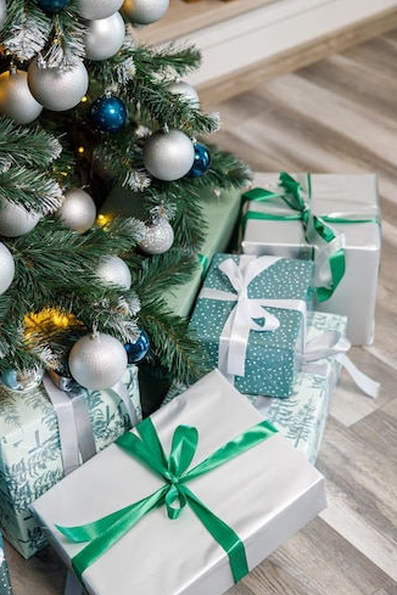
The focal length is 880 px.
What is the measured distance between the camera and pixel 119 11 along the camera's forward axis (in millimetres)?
1313

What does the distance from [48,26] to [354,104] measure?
1.57 meters

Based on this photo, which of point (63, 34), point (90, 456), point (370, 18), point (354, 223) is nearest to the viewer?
point (63, 34)

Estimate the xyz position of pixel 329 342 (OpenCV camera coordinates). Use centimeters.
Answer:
(23, 8, 154)

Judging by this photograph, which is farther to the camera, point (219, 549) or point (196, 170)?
point (196, 170)

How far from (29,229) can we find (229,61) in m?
1.51

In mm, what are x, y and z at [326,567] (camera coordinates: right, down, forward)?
(199, 419, 1372)

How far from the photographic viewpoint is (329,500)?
4.83 feet

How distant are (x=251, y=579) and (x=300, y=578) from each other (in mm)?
75

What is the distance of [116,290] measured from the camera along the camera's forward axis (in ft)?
4.18

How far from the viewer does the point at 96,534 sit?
4.08ft

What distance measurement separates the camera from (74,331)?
1.34m

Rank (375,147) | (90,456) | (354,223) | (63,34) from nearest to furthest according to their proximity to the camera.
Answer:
(63,34) < (90,456) < (354,223) < (375,147)

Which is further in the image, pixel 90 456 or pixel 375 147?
pixel 375 147

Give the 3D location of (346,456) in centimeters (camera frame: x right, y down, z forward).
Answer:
(26, 28, 154)

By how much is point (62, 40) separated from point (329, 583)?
880 millimetres

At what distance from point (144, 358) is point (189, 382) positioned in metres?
0.09

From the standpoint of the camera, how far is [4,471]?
1.28 meters

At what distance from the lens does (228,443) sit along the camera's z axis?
52.0 inches

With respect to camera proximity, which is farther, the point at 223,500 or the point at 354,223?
the point at 354,223

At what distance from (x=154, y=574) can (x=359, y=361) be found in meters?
0.69

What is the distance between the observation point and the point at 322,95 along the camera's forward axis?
2.56 meters

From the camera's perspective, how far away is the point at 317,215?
5.55 ft
